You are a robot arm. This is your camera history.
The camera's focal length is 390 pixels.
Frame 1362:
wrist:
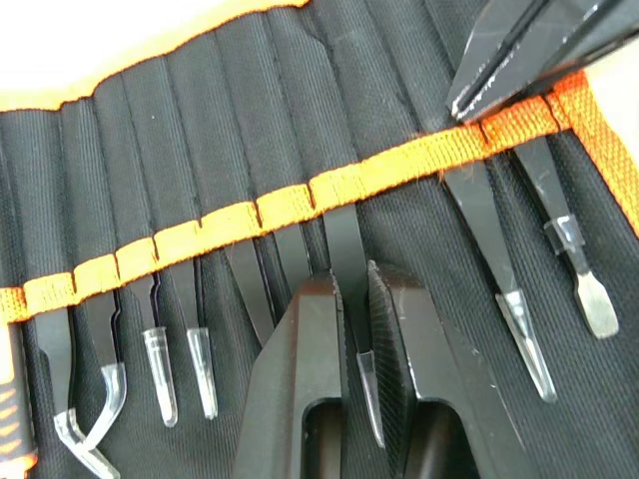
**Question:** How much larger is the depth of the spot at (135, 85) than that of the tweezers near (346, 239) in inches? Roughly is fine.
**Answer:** about 1 in

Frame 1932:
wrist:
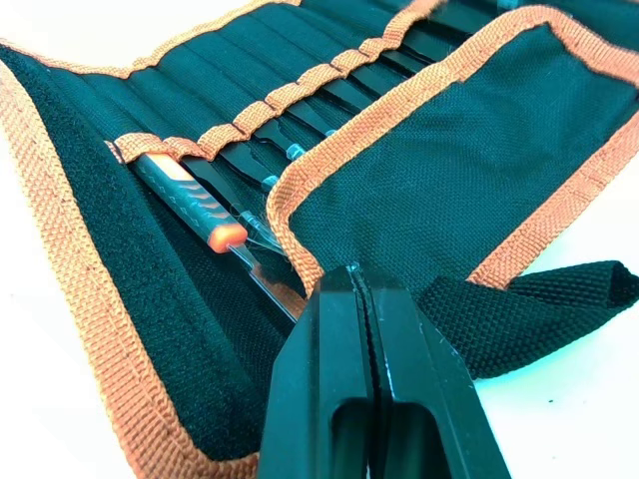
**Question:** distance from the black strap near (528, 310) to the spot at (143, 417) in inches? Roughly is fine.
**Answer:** about 3 in

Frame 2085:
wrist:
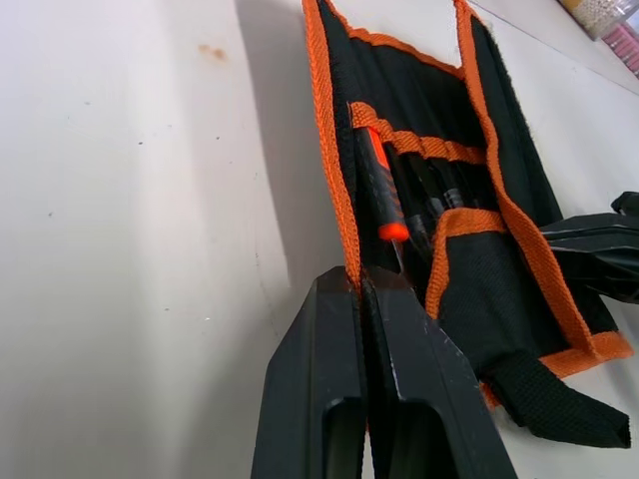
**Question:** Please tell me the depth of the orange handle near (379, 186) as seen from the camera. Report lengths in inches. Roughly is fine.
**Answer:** about 5 in

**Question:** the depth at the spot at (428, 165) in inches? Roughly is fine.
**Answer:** about 6 in

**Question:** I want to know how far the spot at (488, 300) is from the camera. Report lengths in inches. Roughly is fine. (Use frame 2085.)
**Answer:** about 5 in

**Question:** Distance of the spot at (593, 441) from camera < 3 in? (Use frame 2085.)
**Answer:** no

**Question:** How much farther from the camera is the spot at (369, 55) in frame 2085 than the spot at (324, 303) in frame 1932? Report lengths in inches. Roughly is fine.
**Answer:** 4 in

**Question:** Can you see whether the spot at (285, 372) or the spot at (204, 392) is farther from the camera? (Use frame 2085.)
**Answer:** the spot at (204, 392)

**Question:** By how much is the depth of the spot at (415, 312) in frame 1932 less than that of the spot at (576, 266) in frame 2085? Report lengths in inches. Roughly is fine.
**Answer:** 3 in

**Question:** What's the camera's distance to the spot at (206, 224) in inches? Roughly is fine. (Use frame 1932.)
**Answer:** about 4 in

